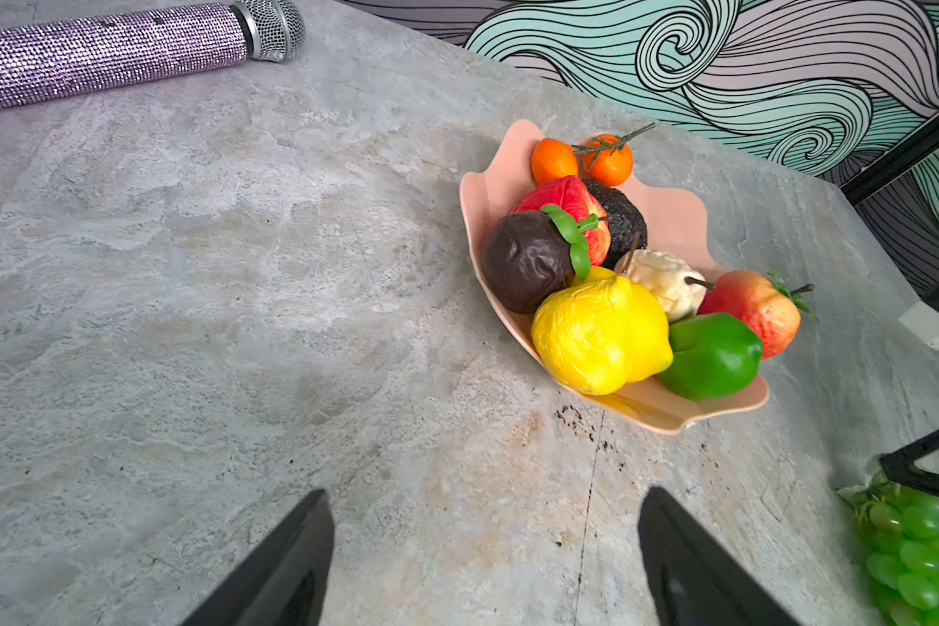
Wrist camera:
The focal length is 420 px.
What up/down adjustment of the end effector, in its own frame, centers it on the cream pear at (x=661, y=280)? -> down by 1.8 in
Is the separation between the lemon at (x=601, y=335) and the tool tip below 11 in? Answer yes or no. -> yes
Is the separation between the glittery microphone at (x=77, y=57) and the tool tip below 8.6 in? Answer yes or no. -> no
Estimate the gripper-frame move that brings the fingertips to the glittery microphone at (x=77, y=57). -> left by 10.0 in, up by 3.2 in, forward by 9.1 in
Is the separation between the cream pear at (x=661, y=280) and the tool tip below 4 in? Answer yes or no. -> no
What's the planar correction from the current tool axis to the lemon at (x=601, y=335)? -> right by 2.4 in, down by 1.4 in
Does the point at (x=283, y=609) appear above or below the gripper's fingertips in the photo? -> below
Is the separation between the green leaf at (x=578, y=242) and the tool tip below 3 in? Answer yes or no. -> no
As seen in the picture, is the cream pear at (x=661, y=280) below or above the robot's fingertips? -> above
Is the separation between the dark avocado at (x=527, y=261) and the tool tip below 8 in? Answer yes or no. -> yes
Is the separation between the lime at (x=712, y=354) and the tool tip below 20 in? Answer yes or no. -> yes
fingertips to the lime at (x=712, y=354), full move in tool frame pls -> right by 5.4 in, down by 2.6 in, forward by 5.4 in
